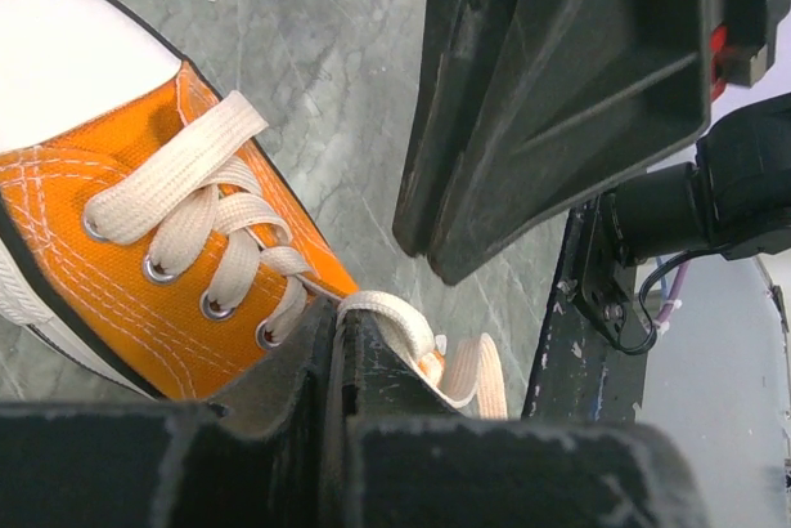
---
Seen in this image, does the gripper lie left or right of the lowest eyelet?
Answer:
Right
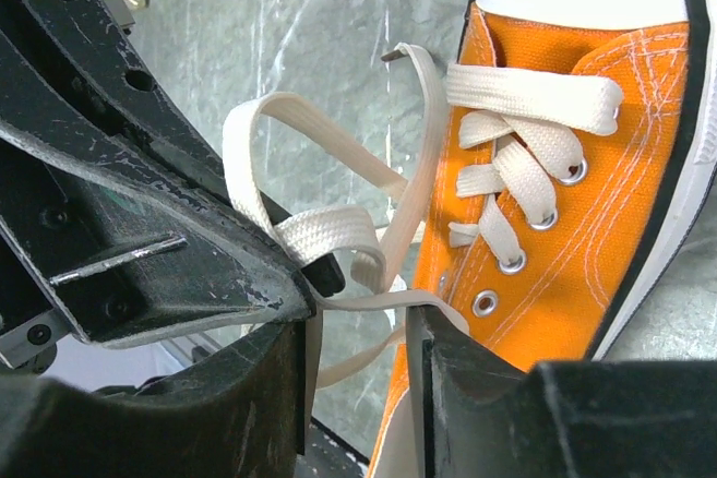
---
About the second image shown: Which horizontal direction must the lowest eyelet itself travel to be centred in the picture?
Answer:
Left
